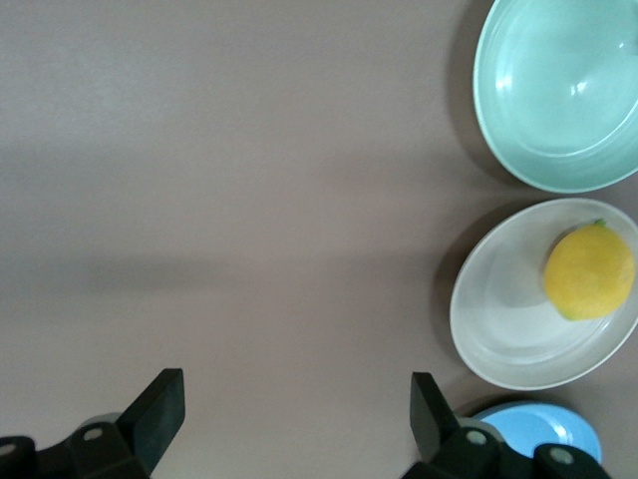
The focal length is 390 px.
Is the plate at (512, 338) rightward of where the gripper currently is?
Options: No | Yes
Yes
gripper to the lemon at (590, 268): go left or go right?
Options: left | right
right
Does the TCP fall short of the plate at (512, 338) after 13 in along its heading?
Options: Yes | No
No
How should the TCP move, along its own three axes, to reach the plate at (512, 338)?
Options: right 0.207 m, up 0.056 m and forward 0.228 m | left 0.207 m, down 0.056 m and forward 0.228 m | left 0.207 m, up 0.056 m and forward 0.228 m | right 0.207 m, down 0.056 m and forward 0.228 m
right 0.207 m, down 0.056 m and forward 0.228 m
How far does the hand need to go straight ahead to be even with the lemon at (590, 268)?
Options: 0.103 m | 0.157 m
0.157 m
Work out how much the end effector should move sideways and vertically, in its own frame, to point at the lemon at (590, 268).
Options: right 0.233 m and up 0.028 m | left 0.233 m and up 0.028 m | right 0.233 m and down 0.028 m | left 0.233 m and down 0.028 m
right 0.233 m and up 0.028 m
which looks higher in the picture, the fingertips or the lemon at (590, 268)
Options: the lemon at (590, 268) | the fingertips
the lemon at (590, 268)
